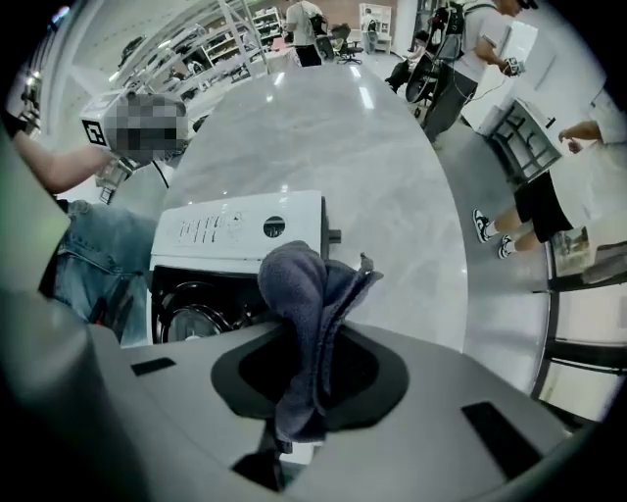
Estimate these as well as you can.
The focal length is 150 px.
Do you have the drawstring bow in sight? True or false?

false

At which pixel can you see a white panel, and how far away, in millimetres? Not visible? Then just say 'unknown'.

235,231, 150 mm

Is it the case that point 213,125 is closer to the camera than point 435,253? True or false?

false

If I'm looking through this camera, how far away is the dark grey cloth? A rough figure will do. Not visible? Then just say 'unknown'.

It's about 84 mm away.

